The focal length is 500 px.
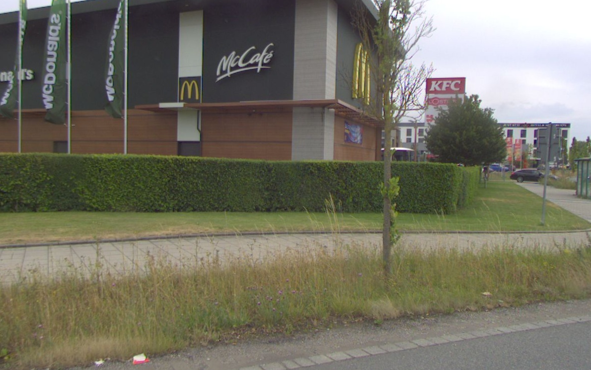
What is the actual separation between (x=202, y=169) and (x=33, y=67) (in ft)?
64.9

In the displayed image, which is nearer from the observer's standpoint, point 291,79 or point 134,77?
point 291,79

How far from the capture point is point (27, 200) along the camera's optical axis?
1307 cm

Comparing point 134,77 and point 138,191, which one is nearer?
point 138,191

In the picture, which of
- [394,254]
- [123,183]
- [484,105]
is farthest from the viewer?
[484,105]

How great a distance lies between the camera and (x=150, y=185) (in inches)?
561

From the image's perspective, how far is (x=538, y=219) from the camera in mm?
16553

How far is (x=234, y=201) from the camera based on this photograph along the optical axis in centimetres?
1516

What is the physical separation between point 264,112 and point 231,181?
8.90 m

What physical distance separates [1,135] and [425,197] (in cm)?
2585

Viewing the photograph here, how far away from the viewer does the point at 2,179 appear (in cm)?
1278

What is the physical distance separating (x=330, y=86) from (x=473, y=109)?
17570mm

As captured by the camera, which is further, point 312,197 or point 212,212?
point 312,197

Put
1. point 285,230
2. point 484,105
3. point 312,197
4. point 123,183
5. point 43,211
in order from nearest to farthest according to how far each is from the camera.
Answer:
point 285,230 → point 43,211 → point 123,183 → point 312,197 → point 484,105

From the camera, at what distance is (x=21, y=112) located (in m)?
28.1

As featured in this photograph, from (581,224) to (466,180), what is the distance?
4.62 metres

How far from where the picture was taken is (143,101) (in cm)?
2563

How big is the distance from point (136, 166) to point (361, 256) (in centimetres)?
864

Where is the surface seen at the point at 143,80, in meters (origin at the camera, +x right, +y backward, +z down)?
(-8.00, -25.62, -5.26)

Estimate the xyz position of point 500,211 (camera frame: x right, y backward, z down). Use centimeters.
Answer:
(737, -1895, 91)

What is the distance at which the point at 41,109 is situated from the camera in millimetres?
26166

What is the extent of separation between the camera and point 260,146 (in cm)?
2344

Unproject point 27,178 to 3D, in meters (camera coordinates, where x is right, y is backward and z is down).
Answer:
(-7.31, -13.05, -0.18)
